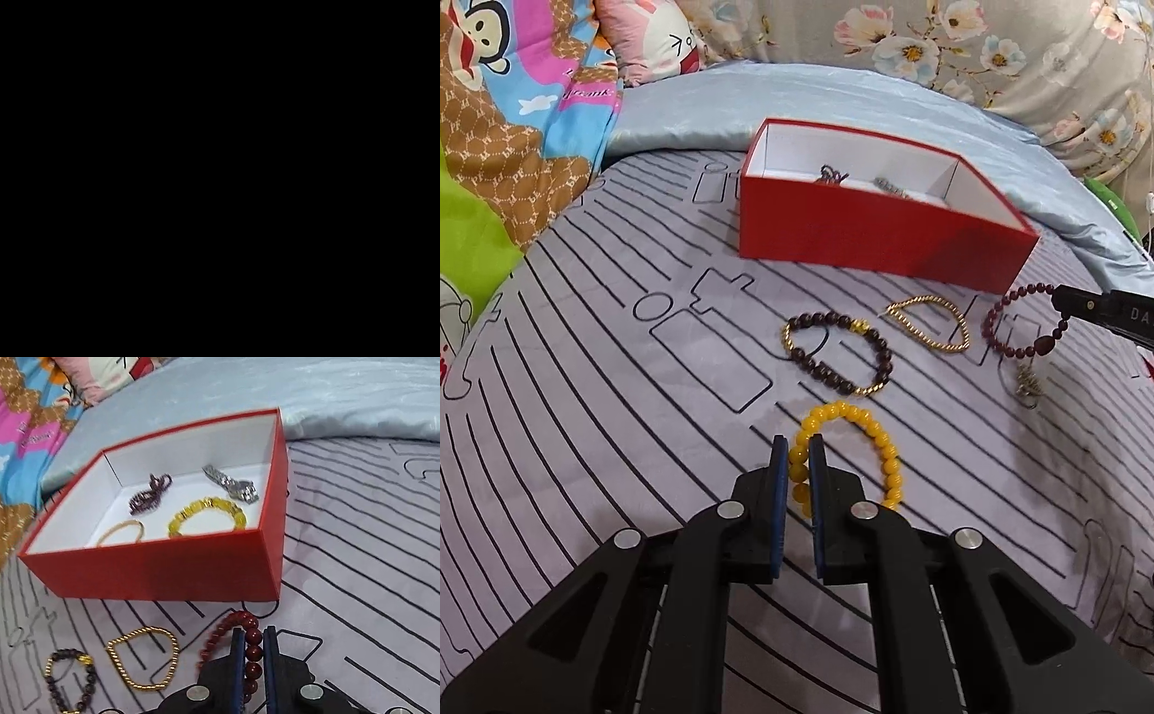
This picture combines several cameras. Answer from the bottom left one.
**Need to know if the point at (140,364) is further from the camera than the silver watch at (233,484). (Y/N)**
Y

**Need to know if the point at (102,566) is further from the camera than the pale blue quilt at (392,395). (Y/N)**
N

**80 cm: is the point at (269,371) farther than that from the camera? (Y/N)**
N

